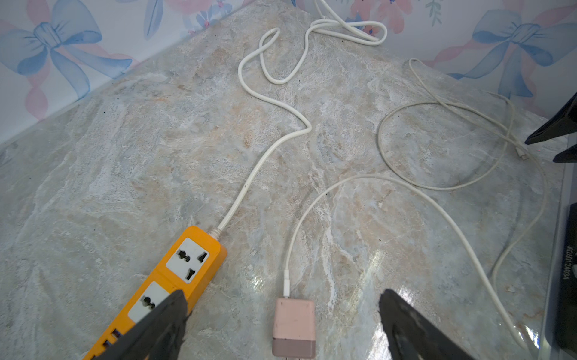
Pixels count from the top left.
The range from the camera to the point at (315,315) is 22.5 cm.
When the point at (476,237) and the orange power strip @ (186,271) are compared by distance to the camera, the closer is the orange power strip @ (186,271).
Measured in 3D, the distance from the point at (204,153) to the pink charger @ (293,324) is 25.0 cm.
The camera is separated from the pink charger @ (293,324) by 20.1 cm.
